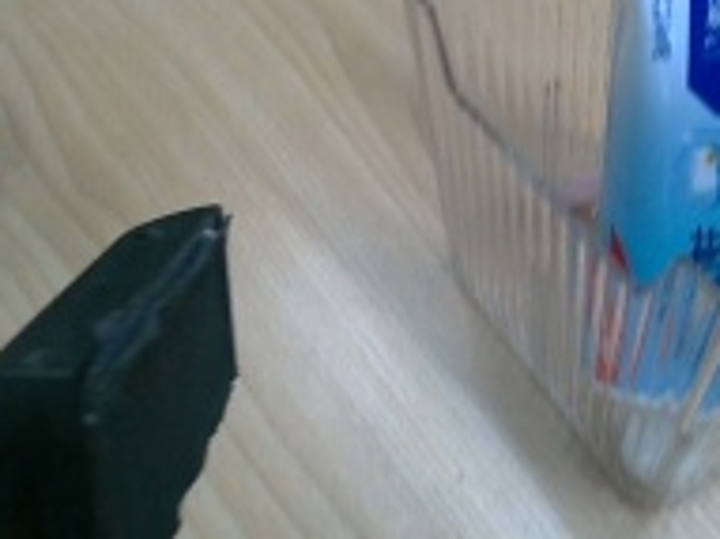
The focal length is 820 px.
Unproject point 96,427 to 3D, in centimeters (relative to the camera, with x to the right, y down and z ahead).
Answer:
(-2.0, 1.2, 6.6)

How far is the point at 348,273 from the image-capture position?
26.0 cm

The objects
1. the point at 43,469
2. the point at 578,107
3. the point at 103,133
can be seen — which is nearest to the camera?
the point at 43,469

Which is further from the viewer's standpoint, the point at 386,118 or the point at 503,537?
the point at 386,118

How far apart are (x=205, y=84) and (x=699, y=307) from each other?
23.7 centimetres

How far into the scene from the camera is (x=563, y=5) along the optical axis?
20.5cm

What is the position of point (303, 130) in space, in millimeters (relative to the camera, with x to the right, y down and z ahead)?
(-20, -51, 299)

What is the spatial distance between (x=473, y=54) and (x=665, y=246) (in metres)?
0.069

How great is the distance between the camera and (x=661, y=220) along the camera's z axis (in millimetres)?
170

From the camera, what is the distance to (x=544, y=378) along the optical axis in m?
0.218

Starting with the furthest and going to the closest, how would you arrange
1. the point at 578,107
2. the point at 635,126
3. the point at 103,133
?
the point at 103,133 > the point at 578,107 > the point at 635,126

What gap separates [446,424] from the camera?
22.7cm

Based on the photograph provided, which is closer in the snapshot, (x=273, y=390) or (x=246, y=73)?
(x=273, y=390)

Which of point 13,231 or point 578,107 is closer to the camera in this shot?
point 578,107

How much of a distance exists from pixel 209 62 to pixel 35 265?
104mm

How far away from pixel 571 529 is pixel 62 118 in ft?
0.772

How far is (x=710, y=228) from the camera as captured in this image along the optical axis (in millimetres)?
167

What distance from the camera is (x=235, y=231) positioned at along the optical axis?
0.277 m

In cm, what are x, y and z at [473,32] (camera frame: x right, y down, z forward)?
(2.8, -5.9, 19.6)

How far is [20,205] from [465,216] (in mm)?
169

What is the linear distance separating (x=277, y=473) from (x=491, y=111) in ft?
0.371

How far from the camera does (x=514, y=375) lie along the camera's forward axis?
0.232m

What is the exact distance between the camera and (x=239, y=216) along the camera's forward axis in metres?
0.280
